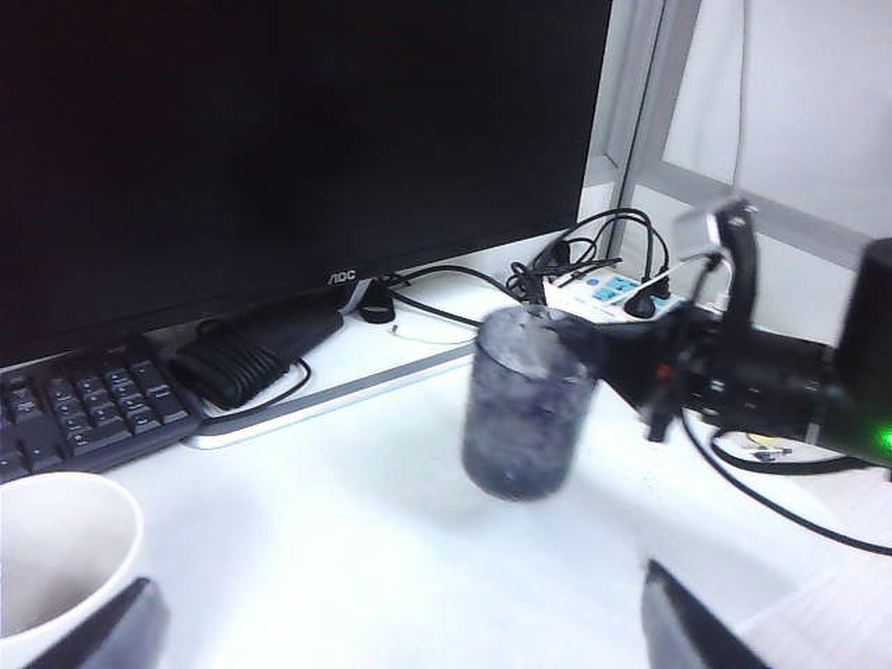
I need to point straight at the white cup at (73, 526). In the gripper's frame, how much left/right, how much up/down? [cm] left: 16.8, down: 13.8
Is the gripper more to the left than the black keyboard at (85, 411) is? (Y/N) N
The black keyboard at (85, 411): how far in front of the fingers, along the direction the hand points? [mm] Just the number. 304
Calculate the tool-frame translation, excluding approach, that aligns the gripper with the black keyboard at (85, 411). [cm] left: 26.0, down: 18.8
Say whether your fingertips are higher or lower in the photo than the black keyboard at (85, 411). lower
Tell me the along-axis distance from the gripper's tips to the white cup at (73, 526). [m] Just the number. 0.146
